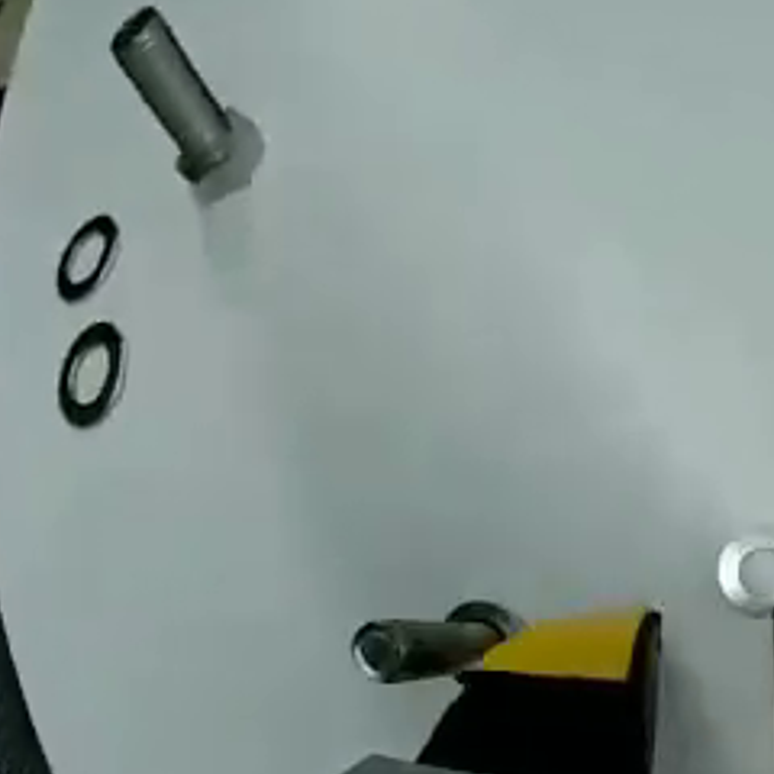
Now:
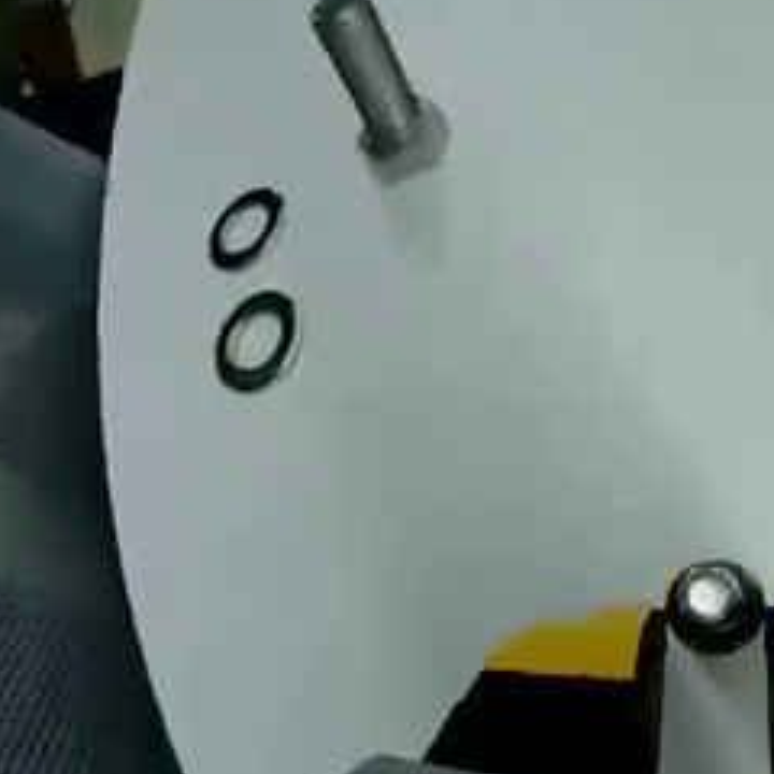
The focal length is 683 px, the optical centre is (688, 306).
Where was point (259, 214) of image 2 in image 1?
[98, 243]
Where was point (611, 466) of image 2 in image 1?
[393, 506]
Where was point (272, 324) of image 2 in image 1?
[102, 357]
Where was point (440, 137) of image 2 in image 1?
[253, 151]
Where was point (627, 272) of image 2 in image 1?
[417, 293]
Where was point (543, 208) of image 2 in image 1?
[343, 224]
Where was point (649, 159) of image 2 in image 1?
[452, 165]
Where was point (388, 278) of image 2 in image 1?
[201, 306]
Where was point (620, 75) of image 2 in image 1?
[436, 73]
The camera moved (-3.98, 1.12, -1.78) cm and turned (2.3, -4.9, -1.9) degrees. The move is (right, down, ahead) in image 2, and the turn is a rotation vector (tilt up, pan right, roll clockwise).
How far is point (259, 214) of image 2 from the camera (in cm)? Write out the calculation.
In image 1: (98, 243)
Lens distortion: too large to triangulate
Depth: about 21.8 cm
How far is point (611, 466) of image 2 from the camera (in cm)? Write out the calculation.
In image 1: (393, 506)
Lens distortion: too large to triangulate
Depth: about 16.8 cm
